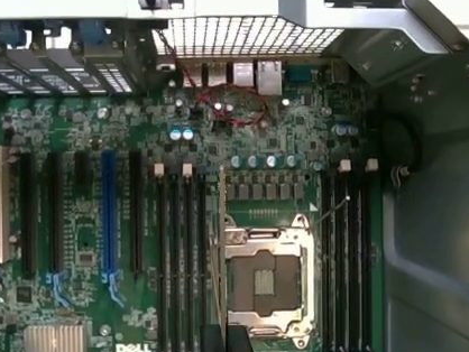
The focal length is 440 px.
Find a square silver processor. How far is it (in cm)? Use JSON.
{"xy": [270, 260], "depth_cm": 33.6}
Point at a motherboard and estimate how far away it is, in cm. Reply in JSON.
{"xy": [126, 223], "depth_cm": 33.8}
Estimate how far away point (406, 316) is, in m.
0.307
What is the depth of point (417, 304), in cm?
29.1
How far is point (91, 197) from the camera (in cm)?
33.8
